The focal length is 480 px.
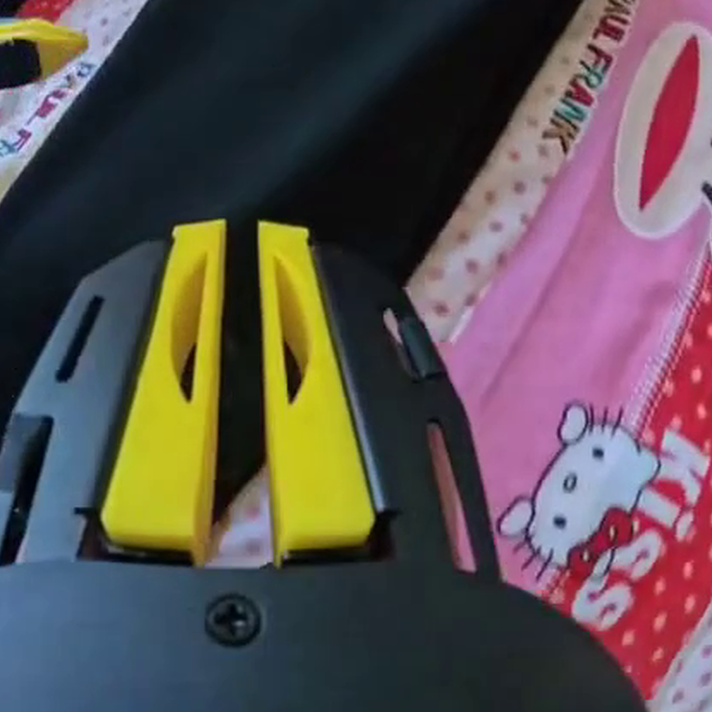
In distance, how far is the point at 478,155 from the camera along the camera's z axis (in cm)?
22.6

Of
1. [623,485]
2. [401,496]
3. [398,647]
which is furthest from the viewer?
[623,485]

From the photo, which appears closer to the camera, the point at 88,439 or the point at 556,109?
the point at 88,439

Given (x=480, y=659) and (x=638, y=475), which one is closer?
(x=480, y=659)

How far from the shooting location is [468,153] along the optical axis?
0.23 meters

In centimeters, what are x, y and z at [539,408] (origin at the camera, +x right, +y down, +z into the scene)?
(7.8, 2.4, 20.6)

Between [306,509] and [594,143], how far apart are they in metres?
0.24

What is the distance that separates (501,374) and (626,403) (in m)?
0.06

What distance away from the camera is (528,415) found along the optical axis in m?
0.20

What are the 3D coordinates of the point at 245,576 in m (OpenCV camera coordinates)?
(-0.012, 0.026, 0.054)

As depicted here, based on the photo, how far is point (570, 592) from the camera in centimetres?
18.7

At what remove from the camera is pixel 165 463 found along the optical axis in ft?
0.22

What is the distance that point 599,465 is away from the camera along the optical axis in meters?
0.20

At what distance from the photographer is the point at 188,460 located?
0.07 m

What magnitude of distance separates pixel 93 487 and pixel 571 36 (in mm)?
312

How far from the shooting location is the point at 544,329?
21.3cm

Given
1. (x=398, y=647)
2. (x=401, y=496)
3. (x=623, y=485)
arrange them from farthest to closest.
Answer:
(x=623, y=485), (x=401, y=496), (x=398, y=647)

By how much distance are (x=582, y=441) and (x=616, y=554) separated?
2.01 inches

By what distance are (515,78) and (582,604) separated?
24.9 cm

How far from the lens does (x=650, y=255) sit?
0.22 metres

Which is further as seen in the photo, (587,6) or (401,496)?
(587,6)

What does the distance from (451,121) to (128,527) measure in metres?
0.22

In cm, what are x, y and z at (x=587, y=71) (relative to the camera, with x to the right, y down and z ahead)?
(14.0, -14.8, 23.2)
